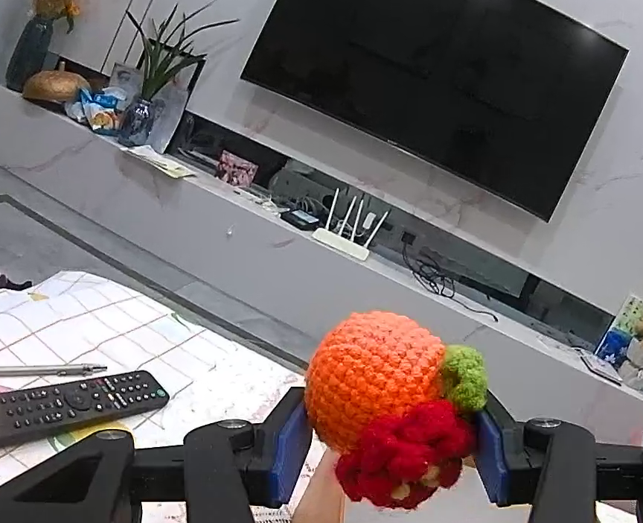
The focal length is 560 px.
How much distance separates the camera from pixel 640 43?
1.694 meters

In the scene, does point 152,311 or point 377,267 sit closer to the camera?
point 152,311

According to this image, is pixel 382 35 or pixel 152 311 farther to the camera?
pixel 382 35

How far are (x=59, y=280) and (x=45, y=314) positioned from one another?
0.369 ft

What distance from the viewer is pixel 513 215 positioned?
1.905 m

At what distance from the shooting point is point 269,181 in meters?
2.090

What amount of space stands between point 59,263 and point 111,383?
127.4 centimetres

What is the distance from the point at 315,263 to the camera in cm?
182.3

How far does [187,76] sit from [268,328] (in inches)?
40.45

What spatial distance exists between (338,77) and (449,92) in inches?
14.93

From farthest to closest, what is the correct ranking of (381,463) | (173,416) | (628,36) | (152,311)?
(628,36)
(152,311)
(173,416)
(381,463)

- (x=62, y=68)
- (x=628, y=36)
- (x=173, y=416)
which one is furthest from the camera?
(x=62, y=68)

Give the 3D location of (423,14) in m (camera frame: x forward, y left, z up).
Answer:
(1.757, -0.326, 0.842)

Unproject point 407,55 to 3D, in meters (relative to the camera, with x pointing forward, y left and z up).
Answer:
(1.795, -0.277, 0.698)

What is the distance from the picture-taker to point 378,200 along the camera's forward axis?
1.997 metres

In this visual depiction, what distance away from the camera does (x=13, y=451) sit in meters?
0.351

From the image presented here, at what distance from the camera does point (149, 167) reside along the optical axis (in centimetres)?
189.3

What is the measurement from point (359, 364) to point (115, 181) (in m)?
1.983

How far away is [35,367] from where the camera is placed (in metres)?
0.445

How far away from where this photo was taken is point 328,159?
6.599 ft

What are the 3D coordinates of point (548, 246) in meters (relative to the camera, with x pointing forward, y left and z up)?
(1.899, -0.809, 0.057)

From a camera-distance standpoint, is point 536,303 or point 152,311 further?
point 536,303

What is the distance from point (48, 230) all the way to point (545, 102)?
68.01 inches
